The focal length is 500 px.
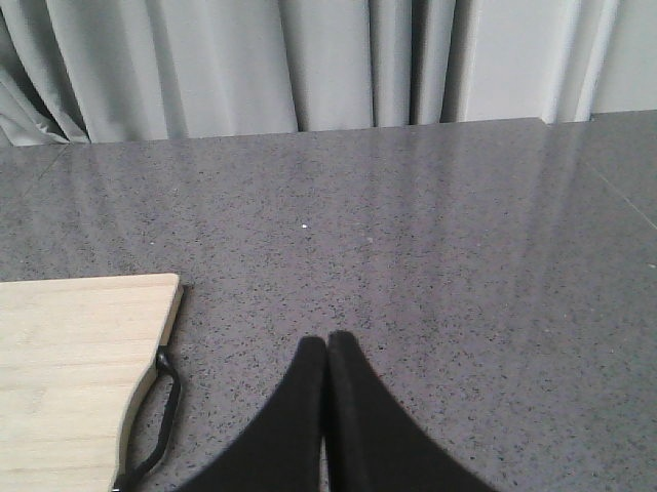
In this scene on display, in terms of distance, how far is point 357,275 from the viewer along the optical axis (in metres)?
0.453

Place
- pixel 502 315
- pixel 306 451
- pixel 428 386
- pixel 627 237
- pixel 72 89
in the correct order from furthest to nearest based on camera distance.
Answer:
pixel 72 89 > pixel 627 237 > pixel 502 315 > pixel 428 386 > pixel 306 451

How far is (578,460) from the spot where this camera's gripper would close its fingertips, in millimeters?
257

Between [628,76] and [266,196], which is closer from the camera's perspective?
[266,196]

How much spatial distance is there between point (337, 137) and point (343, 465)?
65.2cm

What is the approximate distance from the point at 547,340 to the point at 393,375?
0.122 metres

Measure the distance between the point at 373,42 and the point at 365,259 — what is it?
34.3 cm

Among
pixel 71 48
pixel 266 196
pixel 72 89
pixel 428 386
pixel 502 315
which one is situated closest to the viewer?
pixel 428 386

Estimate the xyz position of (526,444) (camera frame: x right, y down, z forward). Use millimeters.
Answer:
(119, 129, 312)

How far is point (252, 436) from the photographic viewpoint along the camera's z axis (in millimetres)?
75

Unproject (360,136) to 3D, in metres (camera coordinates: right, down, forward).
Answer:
(0.040, -0.138, 0.702)

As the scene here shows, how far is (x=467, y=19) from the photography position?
656mm

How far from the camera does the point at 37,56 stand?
0.630 metres

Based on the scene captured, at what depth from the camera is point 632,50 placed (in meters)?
0.680

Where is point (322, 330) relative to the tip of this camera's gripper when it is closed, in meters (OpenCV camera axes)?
(-0.008, 0.044, 0.280)

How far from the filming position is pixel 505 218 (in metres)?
0.520

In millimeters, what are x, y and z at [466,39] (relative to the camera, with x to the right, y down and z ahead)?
(178, -260, 671)

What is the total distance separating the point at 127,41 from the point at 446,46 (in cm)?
41.9

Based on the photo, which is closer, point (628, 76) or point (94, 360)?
point (94, 360)

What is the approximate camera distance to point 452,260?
46.5cm

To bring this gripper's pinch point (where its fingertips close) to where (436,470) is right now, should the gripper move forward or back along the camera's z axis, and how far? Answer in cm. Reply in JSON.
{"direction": "back", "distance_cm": 5.1}

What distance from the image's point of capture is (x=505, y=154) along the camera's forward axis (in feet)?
2.093

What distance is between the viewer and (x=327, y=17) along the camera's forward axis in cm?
64.4

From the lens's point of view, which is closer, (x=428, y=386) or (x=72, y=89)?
(x=428, y=386)

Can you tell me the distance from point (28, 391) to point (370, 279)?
0.881 ft

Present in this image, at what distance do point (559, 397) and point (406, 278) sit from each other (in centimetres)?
15.5

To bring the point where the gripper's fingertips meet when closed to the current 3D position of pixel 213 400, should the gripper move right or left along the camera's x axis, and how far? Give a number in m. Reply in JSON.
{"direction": "left", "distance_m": 0.083}
